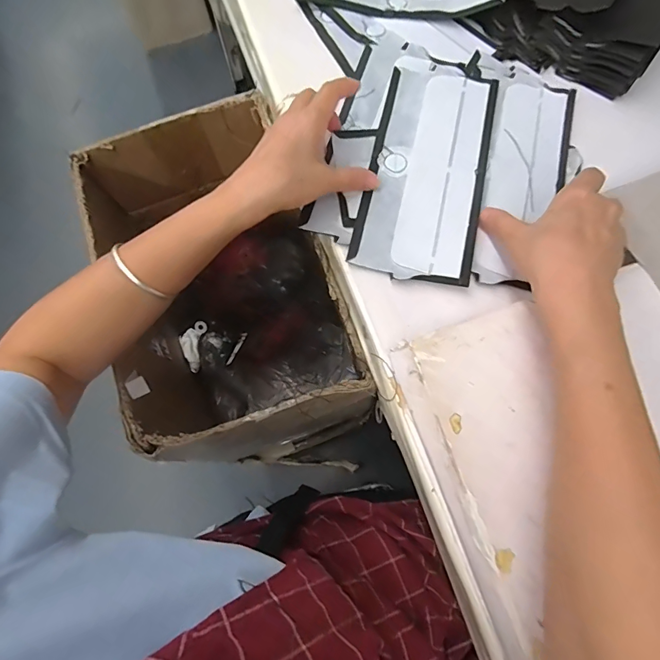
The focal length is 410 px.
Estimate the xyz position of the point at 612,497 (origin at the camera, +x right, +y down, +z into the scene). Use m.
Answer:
(0.149, 0.088, 0.217)

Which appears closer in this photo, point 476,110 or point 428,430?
point 428,430

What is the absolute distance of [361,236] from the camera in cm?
37.7

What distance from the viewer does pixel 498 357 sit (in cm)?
31.8

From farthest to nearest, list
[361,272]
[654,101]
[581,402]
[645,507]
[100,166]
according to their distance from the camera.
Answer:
[100,166] > [654,101] > [361,272] > [581,402] > [645,507]

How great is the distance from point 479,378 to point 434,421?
48mm

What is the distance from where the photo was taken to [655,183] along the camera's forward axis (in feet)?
1.215

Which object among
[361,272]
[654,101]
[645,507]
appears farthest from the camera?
[654,101]

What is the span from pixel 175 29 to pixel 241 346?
53.13 inches

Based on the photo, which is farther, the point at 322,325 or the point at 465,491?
the point at 322,325

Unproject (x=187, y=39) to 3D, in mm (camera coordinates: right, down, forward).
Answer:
(-470, -957, 1362)

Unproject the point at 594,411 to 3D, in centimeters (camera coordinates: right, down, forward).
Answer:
(15.2, 4.7, 23.7)

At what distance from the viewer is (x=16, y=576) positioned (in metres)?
0.216

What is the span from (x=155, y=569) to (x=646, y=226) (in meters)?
0.467

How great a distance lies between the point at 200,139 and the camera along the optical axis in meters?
0.518

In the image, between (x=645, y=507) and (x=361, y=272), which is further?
(x=361, y=272)

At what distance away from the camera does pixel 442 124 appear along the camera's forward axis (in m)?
0.406

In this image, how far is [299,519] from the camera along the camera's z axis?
1.518ft

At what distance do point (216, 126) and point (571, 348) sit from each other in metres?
0.468

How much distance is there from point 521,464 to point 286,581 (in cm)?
18.5

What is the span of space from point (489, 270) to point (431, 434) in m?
0.157

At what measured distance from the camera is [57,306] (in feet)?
1.067

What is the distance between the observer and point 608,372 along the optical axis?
0.244 meters
